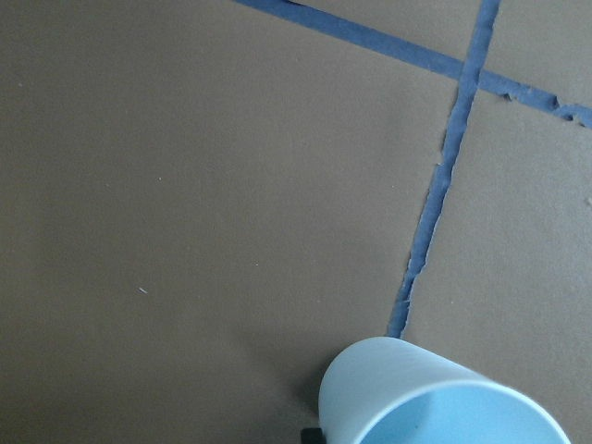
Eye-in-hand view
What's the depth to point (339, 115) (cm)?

20.4 centimeters

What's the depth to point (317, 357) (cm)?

20.4 centimeters

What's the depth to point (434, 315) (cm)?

21.1 centimeters

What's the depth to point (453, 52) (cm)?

21.1 centimeters

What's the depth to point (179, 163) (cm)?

19.6 centimeters

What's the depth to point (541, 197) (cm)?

21.7 centimeters

